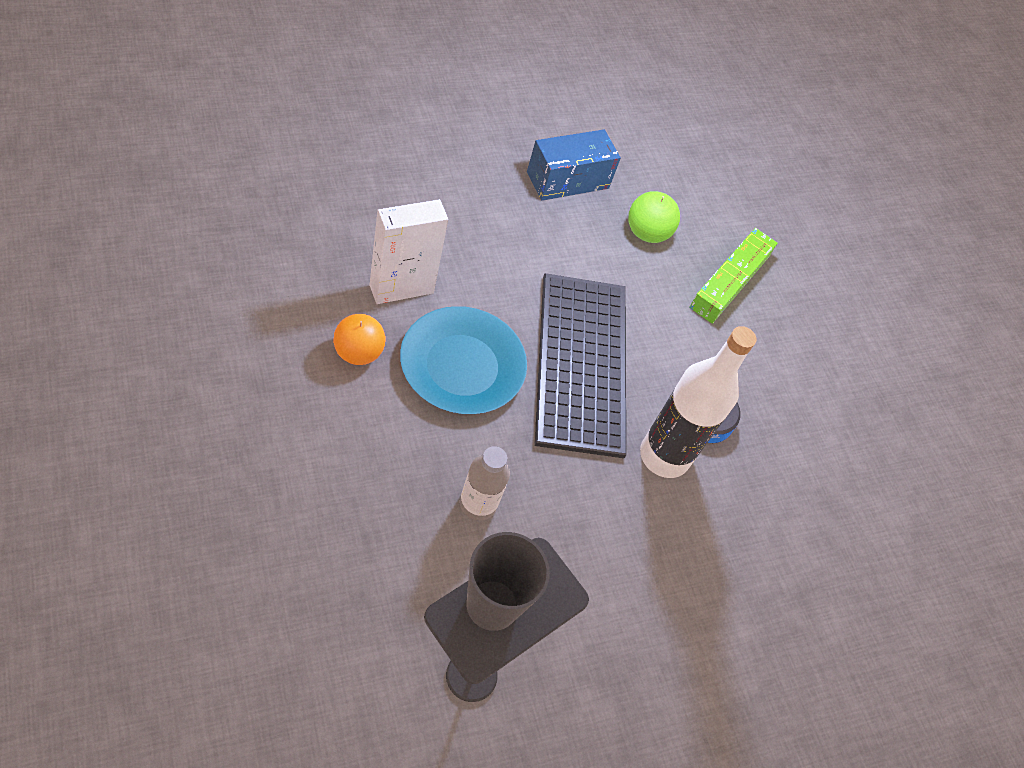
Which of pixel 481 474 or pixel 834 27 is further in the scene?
pixel 834 27

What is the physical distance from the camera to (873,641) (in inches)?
53.20

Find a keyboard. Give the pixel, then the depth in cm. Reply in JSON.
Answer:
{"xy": [582, 367], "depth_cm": 147.8}

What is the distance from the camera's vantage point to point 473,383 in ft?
4.738

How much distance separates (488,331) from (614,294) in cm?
21.5

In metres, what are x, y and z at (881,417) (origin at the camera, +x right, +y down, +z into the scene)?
(0.568, 0.052, 1.552)

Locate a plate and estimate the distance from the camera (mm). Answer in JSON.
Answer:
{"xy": [463, 360], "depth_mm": 1462}

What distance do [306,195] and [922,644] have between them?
1.107 metres

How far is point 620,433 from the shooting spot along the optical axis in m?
1.430

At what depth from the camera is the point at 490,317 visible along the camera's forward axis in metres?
1.491

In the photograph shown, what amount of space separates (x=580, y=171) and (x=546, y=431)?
46.9 centimetres

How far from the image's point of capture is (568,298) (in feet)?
5.060

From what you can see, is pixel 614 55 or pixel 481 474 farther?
pixel 614 55

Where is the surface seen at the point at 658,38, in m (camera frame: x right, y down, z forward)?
(0.281, -0.662, 1.934)

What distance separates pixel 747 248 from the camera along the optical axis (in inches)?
64.36

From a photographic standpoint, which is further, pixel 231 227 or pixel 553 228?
pixel 553 228

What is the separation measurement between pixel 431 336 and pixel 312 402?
20.1cm

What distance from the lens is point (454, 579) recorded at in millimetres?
1289

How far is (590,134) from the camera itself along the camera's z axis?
65.11 inches
